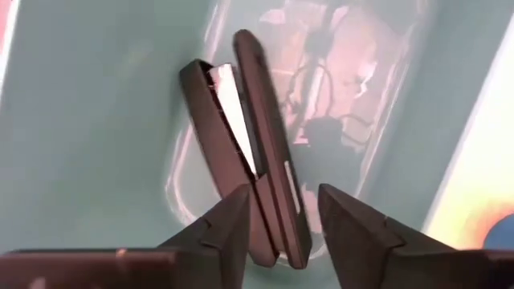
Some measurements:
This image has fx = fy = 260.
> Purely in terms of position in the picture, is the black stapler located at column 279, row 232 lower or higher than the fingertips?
In the picture, the black stapler located at column 279, row 232 appears lower than the fingertips.
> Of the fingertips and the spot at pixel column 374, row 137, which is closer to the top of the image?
The spot at pixel column 374, row 137 is closer to the top edge than the fingertips.
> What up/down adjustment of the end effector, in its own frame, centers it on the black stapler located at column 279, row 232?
Should be 53 mm down.
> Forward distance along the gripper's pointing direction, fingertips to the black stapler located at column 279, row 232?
42 mm from the fingertips.
